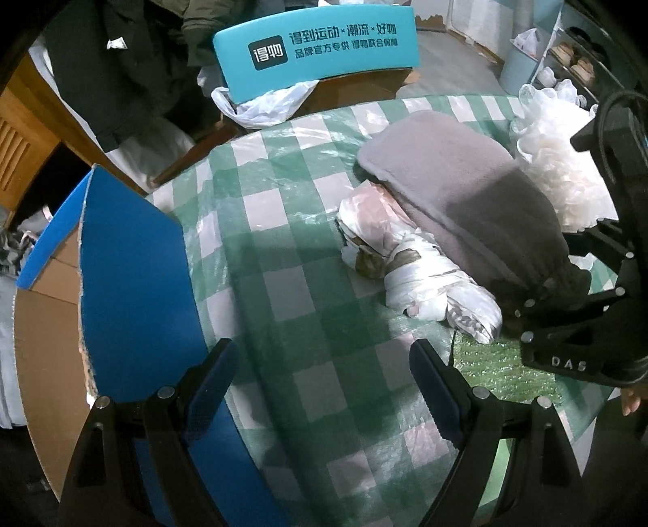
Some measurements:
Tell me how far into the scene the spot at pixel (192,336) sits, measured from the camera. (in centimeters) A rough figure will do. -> 16 cm
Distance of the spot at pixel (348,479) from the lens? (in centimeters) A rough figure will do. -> 13 cm
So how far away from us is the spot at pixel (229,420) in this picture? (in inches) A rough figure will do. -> 6 in
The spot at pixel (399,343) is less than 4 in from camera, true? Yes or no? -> no
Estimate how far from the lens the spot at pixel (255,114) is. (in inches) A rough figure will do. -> 13 in
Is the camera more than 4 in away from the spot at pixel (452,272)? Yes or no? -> yes
